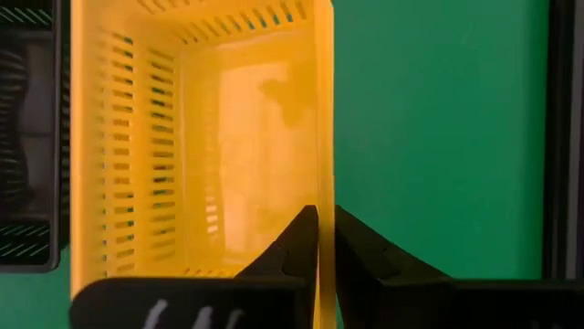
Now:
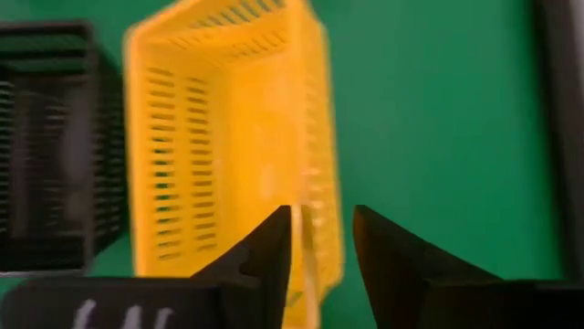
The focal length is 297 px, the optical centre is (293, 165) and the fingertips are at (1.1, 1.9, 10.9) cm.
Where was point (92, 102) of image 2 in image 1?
[56, 67]
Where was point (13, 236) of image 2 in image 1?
out of view
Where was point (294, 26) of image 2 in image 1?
[314, 7]
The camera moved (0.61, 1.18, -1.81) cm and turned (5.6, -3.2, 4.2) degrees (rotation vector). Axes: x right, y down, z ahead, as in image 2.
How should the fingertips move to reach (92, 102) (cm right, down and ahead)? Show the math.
Same point in image 1: (56, 67)
Lens distortion: small
Corrected for the turn = (56, 67) rotated by (-5.6, 3.2, -4.2) degrees = (82, 117)
Disparity in y = 117 − 102 = 15 px
Pixels from centre = 117 − 165 = -48 px
Depth = (focal length × move down − pixels from centre × move ahead) ÷ disparity = (297 × 1.18 − (-48) × (-1.81)) ÷ 15 = (350.46 − 86.88) ÷ 15 = 263.58 ÷ 15 = 17.6 cm
Right of the camera ≈ -12.1 cm
Down from the camera ≈ -3.8 cm
Offset = (right, down, depth) − fingertips = (-12.1, -3.8, 17.6) − (1.1, 1.9, 10.9) = (-13.2, -5.7, 6.7) cm
Would closing now pinch that exact spot? no
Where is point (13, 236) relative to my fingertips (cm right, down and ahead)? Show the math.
Same point in image 1: out of view, so can't triangulate
Estimated depth ≈ 21.9 cm
Right of the camera ≈ -21.0 cm
Down from the camera ≈ 5.2 cm
Offset = (right, down, depth) − fingertips = (-21.0, 5.2, 21.9) − (1.1, 1.9, 10.9) = (-22.1, 3.3, 11.0) cm
Would closing now pinch that exact spot? no
